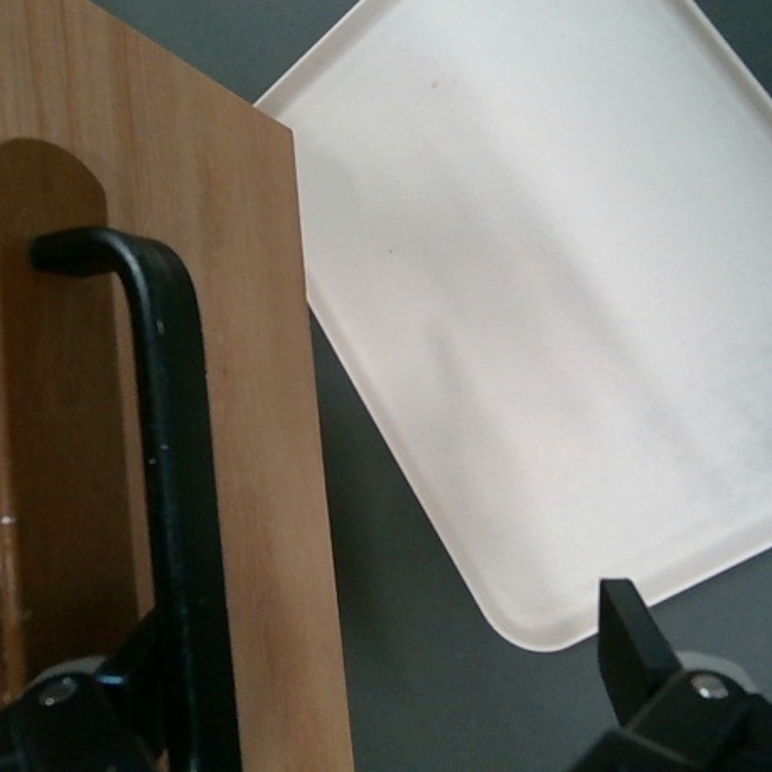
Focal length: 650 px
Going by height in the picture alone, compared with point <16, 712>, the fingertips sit higher.
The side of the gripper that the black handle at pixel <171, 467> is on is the left.
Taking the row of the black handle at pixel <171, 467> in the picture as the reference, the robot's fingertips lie below it.
